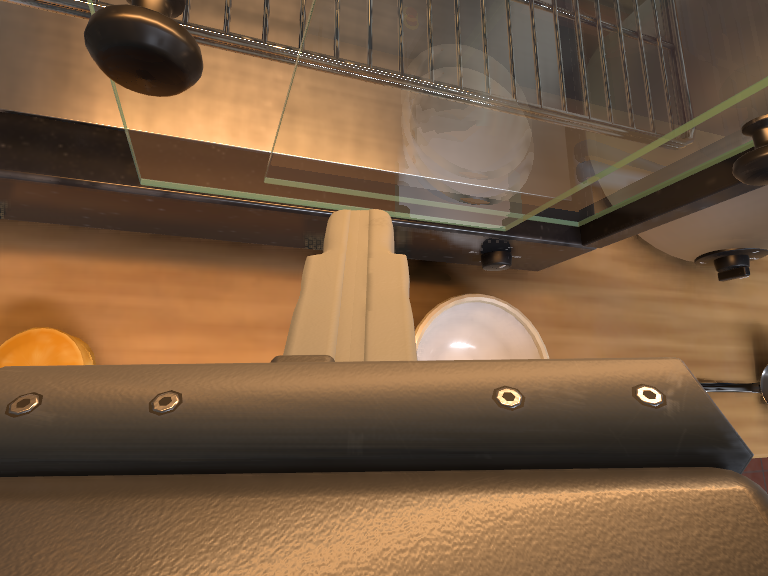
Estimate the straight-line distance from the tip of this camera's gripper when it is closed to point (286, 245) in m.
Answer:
0.268

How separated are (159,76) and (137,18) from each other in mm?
18

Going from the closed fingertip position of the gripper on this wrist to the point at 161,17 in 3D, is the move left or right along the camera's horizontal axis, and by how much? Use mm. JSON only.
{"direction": "left", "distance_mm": 59}

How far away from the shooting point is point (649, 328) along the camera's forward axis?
568 mm

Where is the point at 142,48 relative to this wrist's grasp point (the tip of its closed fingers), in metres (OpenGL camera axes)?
(-0.064, 0.054, 0.018)

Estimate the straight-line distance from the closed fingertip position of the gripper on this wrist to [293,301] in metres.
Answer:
0.279

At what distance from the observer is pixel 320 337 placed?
0.102m

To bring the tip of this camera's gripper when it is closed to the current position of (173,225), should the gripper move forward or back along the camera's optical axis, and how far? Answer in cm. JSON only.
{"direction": "forward", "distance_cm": 20.6}

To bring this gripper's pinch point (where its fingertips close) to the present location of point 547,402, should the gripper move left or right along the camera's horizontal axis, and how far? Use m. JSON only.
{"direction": "right", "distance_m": 0.031}

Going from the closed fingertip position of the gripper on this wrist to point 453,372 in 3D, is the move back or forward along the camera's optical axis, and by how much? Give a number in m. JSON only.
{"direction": "back", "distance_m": 0.087}

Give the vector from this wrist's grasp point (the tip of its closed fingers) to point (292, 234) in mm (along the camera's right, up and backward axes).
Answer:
(-66, 26, -228)

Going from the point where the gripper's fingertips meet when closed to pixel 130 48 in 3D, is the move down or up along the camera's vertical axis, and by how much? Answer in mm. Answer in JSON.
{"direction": "up", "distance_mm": 54}

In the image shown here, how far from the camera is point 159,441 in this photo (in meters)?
0.066

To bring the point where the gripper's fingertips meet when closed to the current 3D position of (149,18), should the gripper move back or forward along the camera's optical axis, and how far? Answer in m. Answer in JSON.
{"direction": "back", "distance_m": 0.021}

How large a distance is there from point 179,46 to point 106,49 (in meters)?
0.021

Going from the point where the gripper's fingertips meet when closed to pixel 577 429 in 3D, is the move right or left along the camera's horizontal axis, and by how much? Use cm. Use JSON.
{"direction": "right", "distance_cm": 3.4}

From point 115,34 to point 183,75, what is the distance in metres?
0.021

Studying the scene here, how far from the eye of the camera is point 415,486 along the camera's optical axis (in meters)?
0.059

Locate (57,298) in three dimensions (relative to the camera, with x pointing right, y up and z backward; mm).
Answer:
(-248, -8, -369)

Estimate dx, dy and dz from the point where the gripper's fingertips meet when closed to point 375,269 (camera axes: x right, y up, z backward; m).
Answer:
(0.005, -0.012, 0.038)
